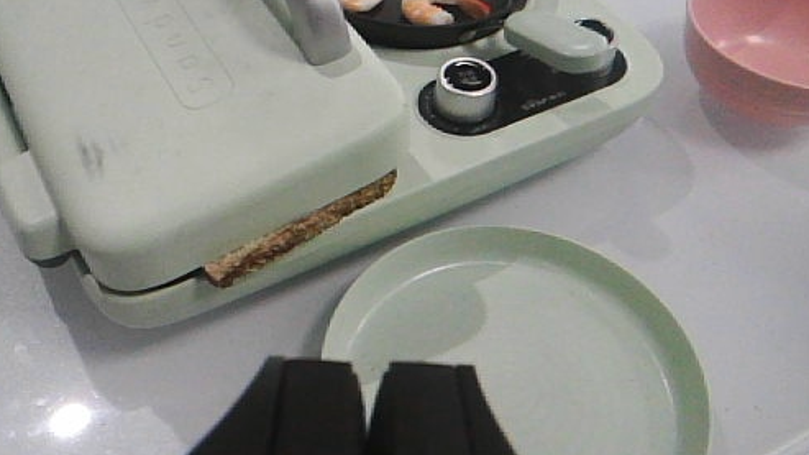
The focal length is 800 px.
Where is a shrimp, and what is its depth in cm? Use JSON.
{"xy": [420, 4], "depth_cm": 49.9}
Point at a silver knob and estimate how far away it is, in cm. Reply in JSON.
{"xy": [466, 81], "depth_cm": 43.3}
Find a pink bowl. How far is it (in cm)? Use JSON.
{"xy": [791, 45], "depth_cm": 56.4}
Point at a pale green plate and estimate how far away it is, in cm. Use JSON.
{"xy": [588, 365], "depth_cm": 40.9}
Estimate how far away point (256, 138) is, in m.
0.36
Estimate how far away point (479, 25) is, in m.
0.47
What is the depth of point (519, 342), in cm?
41.6
